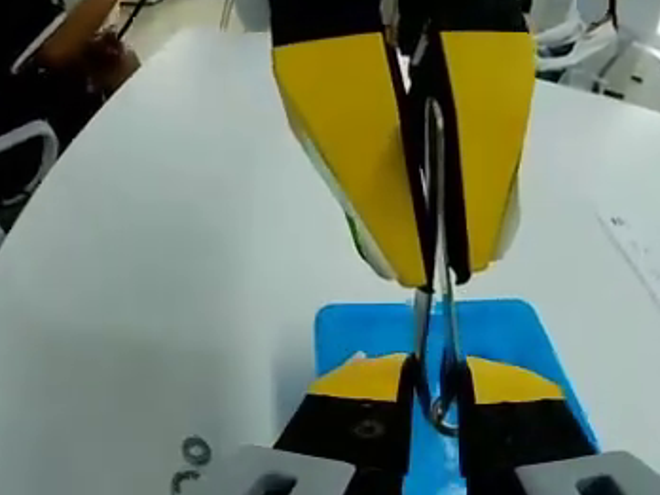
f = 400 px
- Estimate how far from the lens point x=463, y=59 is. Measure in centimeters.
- Roughly 6.5 centimeters.
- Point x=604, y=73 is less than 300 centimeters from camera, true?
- Yep.
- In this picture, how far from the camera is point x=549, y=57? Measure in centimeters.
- The camera is 161.7 centimeters from point x=549, y=57.
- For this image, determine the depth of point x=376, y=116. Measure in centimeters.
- Around 6.6 centimeters.
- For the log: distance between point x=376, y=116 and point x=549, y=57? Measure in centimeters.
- It's about 209.1 centimeters.
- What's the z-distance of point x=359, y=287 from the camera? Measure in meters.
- I'd say 0.278 meters.
